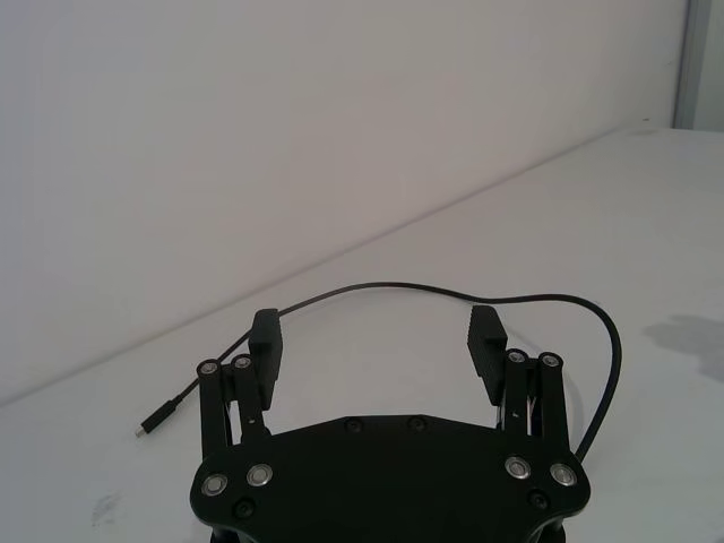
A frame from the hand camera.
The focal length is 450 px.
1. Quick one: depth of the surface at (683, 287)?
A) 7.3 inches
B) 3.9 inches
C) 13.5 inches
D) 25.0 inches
C
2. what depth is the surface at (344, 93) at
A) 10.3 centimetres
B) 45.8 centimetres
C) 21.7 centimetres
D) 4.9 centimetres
B
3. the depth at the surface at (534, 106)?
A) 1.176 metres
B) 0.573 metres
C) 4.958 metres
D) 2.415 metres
B
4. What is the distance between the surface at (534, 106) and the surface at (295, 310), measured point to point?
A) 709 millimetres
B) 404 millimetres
B
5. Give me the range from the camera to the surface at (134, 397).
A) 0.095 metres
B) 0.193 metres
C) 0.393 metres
C
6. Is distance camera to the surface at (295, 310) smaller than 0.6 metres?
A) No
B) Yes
B
